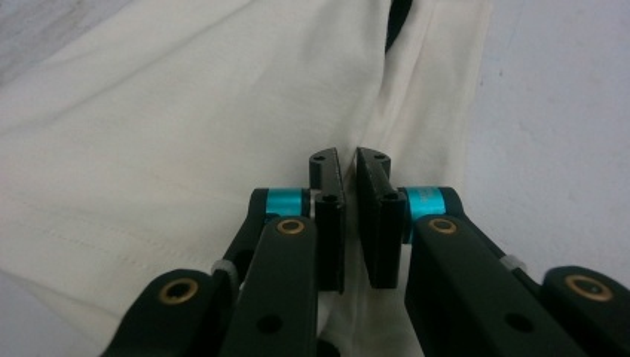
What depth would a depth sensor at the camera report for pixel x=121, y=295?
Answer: 93 mm
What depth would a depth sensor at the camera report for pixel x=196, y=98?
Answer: 138 mm
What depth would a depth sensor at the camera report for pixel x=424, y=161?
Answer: 103 mm
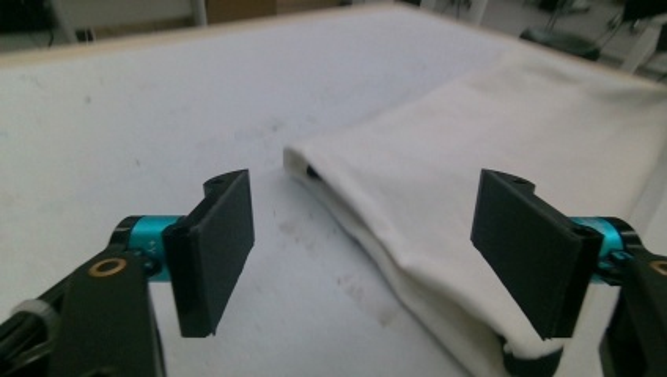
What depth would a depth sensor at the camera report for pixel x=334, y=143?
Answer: 251 mm
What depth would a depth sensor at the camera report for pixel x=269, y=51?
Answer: 381 mm
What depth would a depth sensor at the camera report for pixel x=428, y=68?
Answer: 389 mm
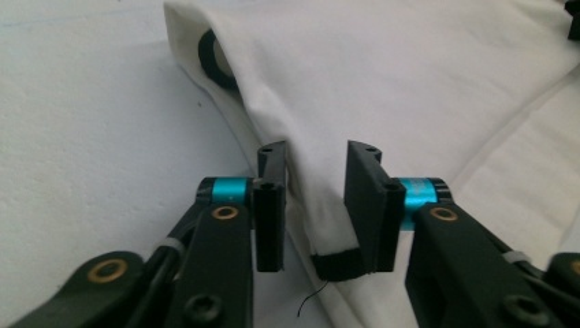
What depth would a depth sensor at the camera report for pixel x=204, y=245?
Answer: 61 mm
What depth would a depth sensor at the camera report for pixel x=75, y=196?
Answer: 103 mm
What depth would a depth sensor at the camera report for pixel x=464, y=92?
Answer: 200 mm
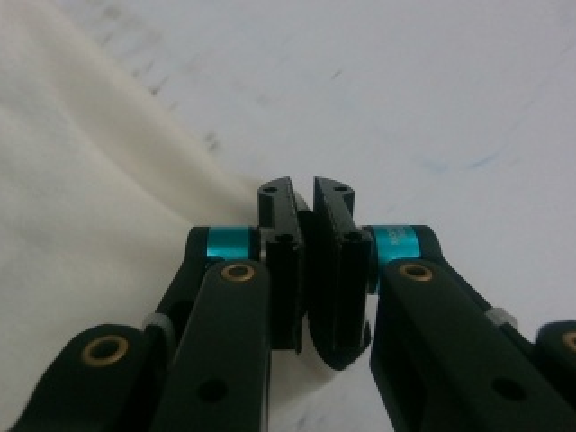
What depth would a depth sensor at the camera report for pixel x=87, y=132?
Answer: 133 mm
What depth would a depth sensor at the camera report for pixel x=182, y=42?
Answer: 163 mm
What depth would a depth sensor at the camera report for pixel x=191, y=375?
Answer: 51 mm
